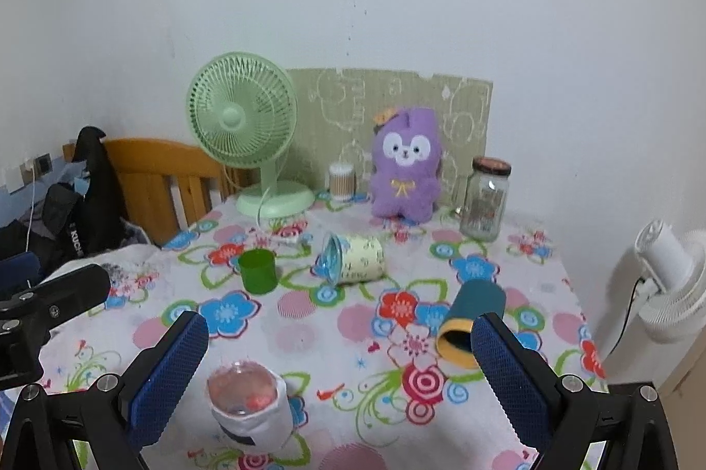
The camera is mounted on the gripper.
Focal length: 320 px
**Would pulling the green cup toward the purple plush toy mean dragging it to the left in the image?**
no

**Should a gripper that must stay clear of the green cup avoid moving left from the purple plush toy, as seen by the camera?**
yes

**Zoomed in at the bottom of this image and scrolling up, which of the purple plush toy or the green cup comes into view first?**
the green cup

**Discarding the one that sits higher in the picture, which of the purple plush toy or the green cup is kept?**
the green cup

